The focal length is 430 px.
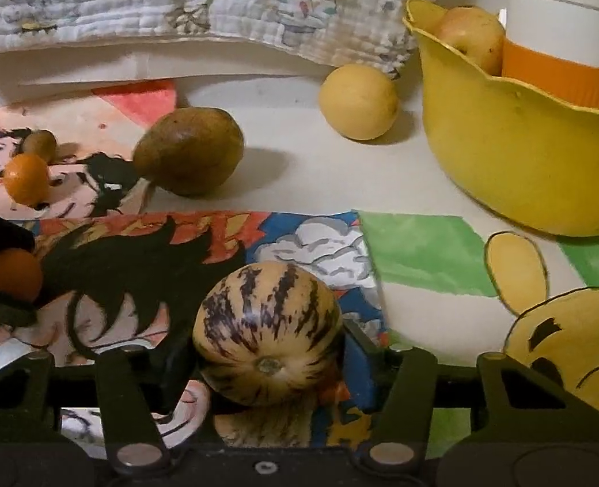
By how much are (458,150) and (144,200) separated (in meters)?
0.188

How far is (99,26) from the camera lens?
0.878 ft

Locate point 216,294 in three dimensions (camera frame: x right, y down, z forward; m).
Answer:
(-0.025, 0.015, 0.127)

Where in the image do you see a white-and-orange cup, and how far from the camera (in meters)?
(563,46), 0.177 meters

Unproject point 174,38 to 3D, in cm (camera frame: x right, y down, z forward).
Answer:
(-9.2, -15.4, 28.7)

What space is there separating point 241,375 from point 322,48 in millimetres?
253

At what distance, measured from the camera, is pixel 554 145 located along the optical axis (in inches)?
6.91

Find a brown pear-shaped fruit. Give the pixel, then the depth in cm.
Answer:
[190,158], 22.8 cm

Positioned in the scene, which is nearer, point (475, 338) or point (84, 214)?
point (475, 338)

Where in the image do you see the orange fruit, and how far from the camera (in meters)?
[8,275], 0.162 meters

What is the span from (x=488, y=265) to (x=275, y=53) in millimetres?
224

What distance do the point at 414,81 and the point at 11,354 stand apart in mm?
341

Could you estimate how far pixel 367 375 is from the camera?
10.3cm

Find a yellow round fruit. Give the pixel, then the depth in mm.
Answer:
(359, 102), 288 mm

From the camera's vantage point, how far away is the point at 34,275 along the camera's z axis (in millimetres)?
174

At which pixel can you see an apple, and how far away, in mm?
(471, 37), 231 mm

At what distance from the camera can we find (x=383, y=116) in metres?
0.290

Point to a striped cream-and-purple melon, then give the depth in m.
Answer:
(268, 334), 0.118 m

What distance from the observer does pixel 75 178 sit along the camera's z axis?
268 millimetres

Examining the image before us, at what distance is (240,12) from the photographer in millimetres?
274

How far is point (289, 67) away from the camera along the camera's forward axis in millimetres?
326

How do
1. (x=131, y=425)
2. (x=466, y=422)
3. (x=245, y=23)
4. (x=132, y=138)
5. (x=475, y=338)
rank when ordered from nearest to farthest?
(x=131, y=425) < (x=466, y=422) < (x=475, y=338) < (x=245, y=23) < (x=132, y=138)

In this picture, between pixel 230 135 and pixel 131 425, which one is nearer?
pixel 131 425
